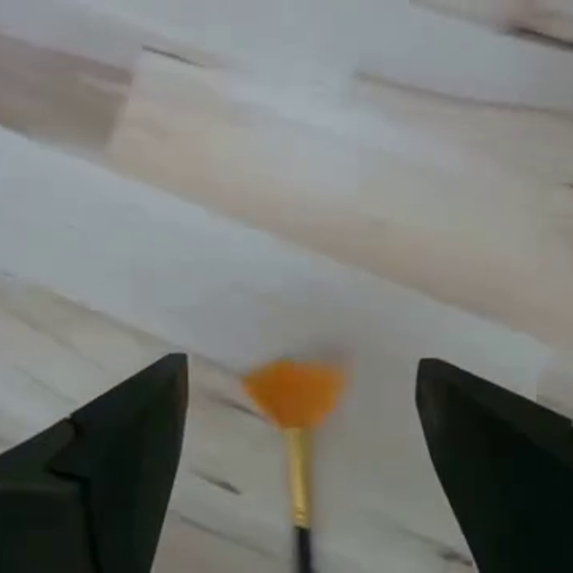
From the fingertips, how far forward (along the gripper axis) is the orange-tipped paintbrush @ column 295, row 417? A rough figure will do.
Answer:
about 0.04 m
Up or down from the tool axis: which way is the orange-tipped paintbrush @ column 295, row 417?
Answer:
down
